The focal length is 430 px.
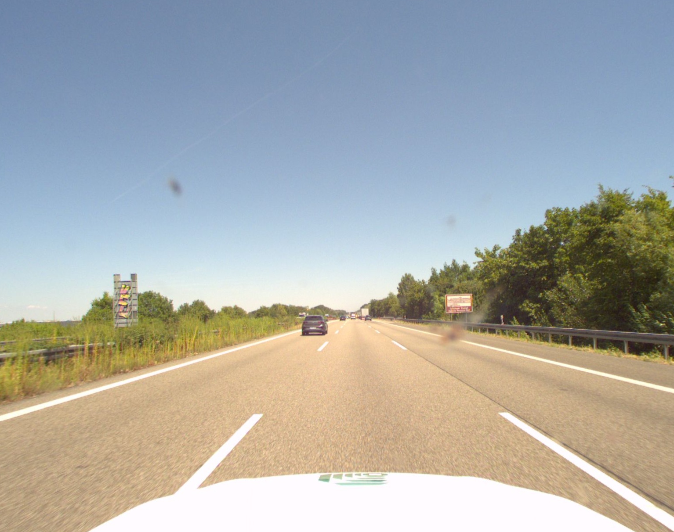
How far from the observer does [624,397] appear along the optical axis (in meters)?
7.15

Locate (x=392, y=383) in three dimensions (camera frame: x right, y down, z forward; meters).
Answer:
(1.20, 2.53, 8.96)

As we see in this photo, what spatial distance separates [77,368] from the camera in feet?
33.7

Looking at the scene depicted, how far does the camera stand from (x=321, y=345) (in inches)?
844

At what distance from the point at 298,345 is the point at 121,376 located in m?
11.1

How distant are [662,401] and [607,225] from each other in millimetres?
15591

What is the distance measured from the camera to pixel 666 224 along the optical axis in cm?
1813

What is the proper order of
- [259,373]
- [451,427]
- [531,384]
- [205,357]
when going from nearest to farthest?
[451,427] → [531,384] → [259,373] → [205,357]

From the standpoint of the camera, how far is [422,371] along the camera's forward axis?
1092 centimetres

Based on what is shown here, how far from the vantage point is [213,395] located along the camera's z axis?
805 cm

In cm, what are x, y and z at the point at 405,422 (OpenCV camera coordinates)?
(96, 216, 574)

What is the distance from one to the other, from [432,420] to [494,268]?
3179 cm

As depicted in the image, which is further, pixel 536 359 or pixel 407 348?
pixel 407 348

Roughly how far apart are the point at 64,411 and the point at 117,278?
2084 inches

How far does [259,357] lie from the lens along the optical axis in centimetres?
1554

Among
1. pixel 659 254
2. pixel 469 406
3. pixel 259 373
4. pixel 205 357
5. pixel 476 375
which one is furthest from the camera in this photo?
pixel 659 254

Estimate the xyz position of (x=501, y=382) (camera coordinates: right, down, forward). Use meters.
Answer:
(3.59, 2.51, 8.99)

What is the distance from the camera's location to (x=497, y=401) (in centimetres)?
700

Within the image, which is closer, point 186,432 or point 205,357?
point 186,432

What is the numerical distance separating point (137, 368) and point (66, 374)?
2.83 meters

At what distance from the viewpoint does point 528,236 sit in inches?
1406

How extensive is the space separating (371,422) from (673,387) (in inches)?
253

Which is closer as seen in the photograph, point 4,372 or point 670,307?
point 4,372
